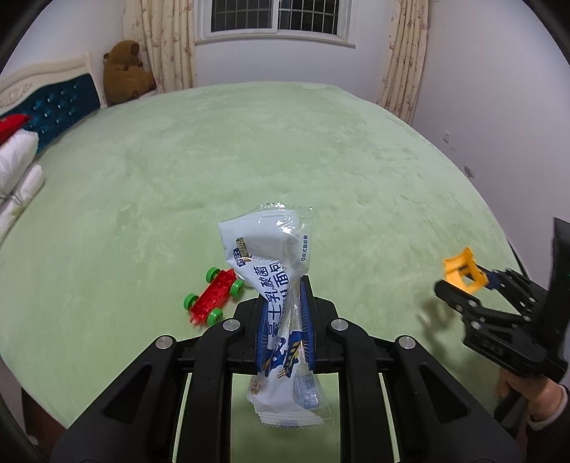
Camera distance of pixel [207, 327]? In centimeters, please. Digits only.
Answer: 19.6
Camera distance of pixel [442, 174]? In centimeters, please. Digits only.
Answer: 45.8
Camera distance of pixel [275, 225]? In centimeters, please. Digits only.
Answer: 10.7
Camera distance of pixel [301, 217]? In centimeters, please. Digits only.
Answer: 11.0
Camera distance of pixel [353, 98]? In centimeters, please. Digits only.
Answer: 99.4
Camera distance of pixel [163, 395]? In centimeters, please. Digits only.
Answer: 4.3
